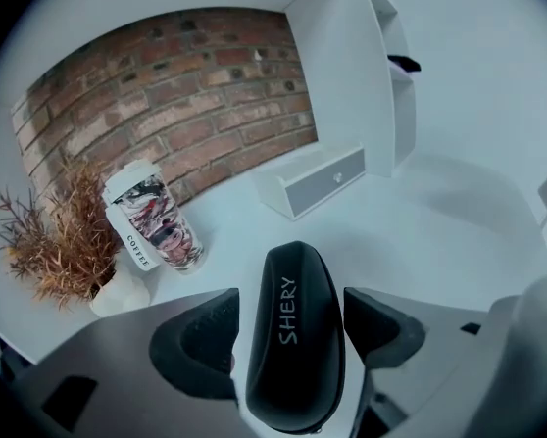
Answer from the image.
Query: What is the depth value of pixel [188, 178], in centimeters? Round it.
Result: 34 cm.
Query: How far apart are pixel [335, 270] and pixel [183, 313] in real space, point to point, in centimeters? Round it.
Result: 16 cm.
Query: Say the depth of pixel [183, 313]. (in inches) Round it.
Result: 3 in.
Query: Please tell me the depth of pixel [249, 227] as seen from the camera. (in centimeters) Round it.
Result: 29 cm.
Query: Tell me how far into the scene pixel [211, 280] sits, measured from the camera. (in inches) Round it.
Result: 8 in.
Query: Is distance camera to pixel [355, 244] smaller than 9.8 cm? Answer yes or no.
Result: No.
